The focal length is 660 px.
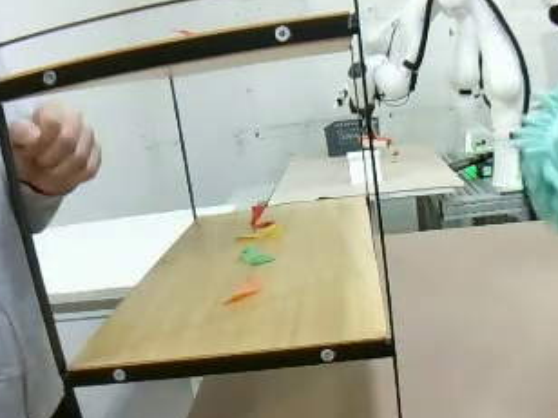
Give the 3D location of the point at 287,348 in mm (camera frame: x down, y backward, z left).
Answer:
(79, -366, -5)

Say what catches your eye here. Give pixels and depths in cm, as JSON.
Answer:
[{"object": "shelf", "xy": [247, 292], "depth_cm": 47.0}]

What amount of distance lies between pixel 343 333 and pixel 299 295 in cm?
7.5

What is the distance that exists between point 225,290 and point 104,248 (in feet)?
3.190

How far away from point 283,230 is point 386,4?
3.196m

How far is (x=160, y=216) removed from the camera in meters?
1.618

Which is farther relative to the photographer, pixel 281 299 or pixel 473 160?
pixel 473 160

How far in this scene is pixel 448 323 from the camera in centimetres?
74.9

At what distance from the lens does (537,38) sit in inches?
138.64

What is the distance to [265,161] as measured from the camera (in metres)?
3.730

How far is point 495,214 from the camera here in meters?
2.070

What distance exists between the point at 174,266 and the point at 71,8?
2618 millimetres

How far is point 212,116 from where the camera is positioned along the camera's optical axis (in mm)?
3699

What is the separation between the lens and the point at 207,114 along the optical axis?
12.131ft

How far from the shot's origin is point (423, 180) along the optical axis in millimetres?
1986

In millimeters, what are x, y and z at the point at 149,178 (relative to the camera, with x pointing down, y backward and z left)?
(-182, -3682, 731)

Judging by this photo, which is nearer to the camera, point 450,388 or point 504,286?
point 450,388

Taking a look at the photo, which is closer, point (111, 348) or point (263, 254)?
point (111, 348)
